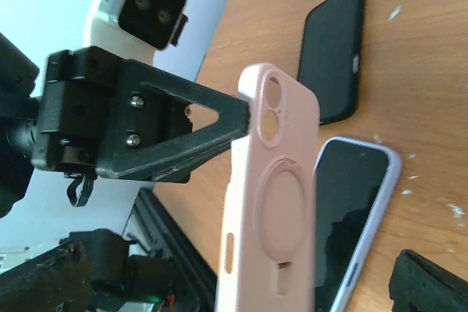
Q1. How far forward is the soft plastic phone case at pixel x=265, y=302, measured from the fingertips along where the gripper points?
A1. 33 millimetres

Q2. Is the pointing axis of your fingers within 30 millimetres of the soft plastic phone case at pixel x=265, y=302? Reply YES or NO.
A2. NO

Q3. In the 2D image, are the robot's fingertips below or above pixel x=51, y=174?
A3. below

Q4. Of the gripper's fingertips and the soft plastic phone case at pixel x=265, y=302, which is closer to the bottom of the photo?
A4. the soft plastic phone case at pixel x=265, y=302

